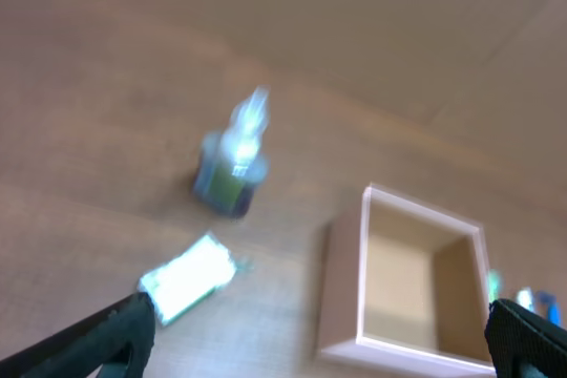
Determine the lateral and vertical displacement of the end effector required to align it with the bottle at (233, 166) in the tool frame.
left 9.6 cm, down 6.7 cm
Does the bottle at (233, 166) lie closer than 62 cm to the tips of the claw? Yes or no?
yes
